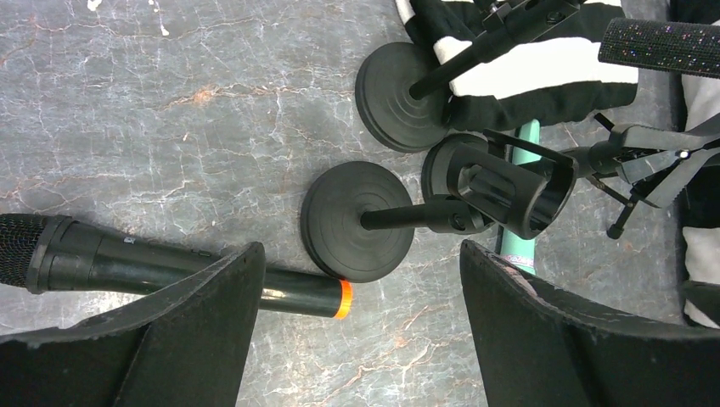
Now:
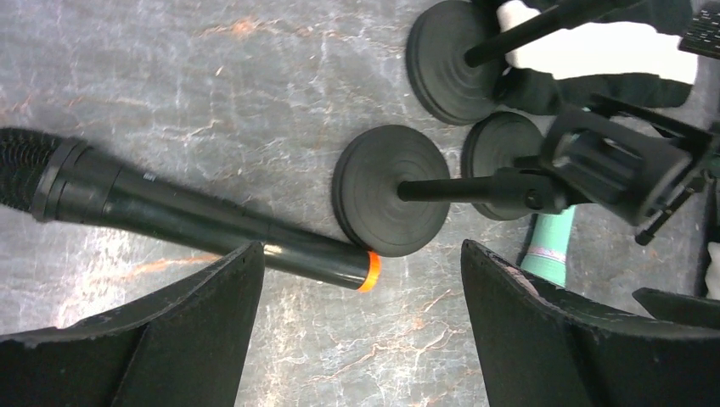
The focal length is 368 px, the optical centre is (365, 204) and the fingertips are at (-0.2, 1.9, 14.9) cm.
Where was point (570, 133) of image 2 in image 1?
[465, 167]
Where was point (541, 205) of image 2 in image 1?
[464, 226]
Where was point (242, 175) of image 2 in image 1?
[216, 226]
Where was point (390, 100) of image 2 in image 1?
[346, 139]
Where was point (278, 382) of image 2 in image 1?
out of view
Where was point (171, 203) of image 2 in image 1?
[151, 261]
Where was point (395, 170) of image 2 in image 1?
[356, 203]
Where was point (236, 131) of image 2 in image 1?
[206, 187]
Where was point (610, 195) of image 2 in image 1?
[501, 215]
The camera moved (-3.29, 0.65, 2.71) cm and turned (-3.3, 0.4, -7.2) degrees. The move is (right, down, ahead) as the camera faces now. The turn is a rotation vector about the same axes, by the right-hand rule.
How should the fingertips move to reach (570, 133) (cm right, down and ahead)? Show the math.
Match in image 1: (465, 167)
Lens distortion: small
Corrected for the turn = (465, 167) rotated by (3.3, -0.4, 7.2) degrees = (468, 158)
Parallax in x = 468 - 570 = -102 px
Pixels from centre = 468 - 365 = 103 px
Depth = (focal length · move right - pixels from centre · move ahead) / parallax = (368 · (-3.29) - 103 · 2.71) / (-102) = (-1210.72 - 279.13) / (-102) = -1489.85 / (-102) = 14.6 cm
Right of the camera = (x - centre x) · depth / focal length = (570 - 365) · 14.6 / 368 = 8.1 cm
Down from the camera = (y - centre y) · depth / focal length = (133 - 204) · 14.6 / 368 = -2.8 cm
Offset = (right, down, depth) - fingertips = (8.1, -2.8, 14.6) - (-0.2, 1.9, 14.9) = (8.3, -4.7, -0.3) cm
If I closed now, would that point be between the fingertips? no
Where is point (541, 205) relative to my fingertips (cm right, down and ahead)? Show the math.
Match in image 1: (464, 226)
Lens distortion: small
Corrected for the turn = (464, 226) rotated by (3.3, -0.4, 7.2) degrees = (459, 217)
Parallax in x = 459 - 541 = -82 px
Pixels from centre = 459 - 365 = 94 px
Depth = (focal length · move right - pixels from centre · move ahead) / parallax = (368 · (-3.29) - 94 · 2.71) / (-82) = (-1210.72 - 254.74) / (-82) = -1465.46 / (-82) = 17.9 cm
Right of the camera = (x - centre x) · depth / focal length = (541 - 365) · 17.9 / 368 = 8.6 cm
Down from the camera = (y - centre y) · depth / focal length = (205 - 204) · 17.9 / 368 = 0.0 cm
Offset = (right, down, depth) - fingertips = (8.6, 0.0, 17.9) - (-0.2, 1.9, 14.9) = (8.8, -1.9, 3.0) cm
If I closed now, would that point be between the fingertips? no
